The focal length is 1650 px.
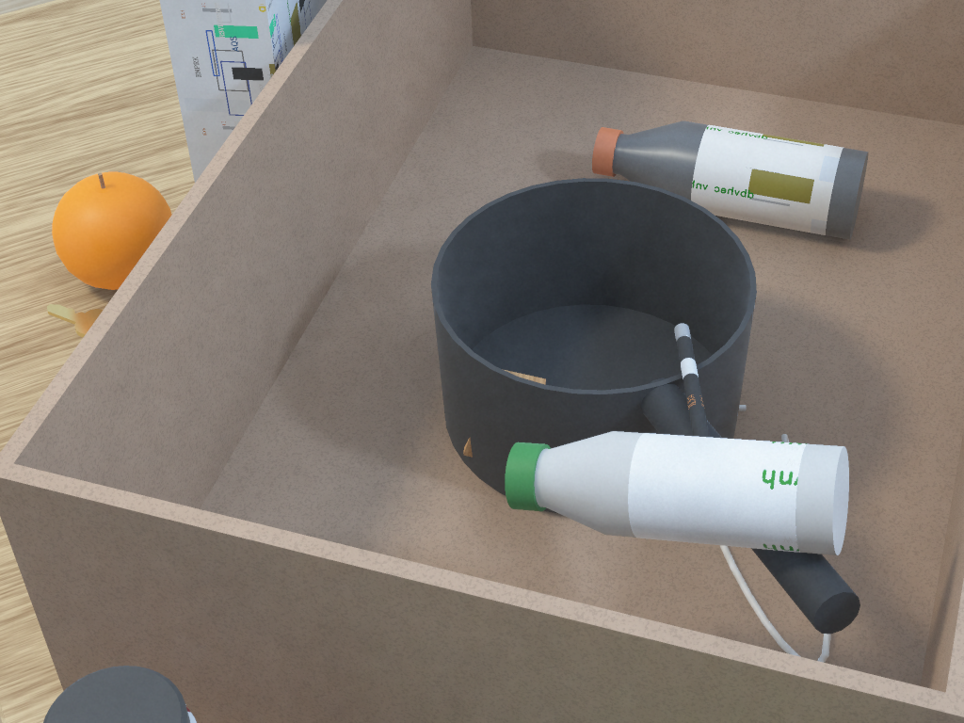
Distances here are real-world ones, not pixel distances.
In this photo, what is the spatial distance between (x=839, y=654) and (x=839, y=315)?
0.246 m

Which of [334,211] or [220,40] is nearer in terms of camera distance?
[220,40]

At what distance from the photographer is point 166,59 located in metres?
1.200

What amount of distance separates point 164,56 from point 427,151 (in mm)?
233

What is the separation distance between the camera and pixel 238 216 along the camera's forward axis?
85.8 centimetres

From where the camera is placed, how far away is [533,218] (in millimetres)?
932

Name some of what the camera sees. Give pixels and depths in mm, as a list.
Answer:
- pen (691, 381): 792 mm

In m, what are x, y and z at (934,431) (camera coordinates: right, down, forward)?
(0.250, 0.039, 0.911)

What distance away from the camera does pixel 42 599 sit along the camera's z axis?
0.740 metres

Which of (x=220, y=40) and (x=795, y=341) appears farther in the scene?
(x=795, y=341)

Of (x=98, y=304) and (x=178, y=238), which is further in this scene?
(x=98, y=304)

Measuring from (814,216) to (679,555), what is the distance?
0.856 ft

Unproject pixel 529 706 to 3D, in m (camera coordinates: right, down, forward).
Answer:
(0.019, 0.141, 0.672)

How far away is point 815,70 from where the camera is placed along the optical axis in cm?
111.7

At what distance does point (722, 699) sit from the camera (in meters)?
0.626

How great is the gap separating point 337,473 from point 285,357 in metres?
0.096

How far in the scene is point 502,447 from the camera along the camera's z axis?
2.804 ft

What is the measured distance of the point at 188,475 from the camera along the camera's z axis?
2.833 feet
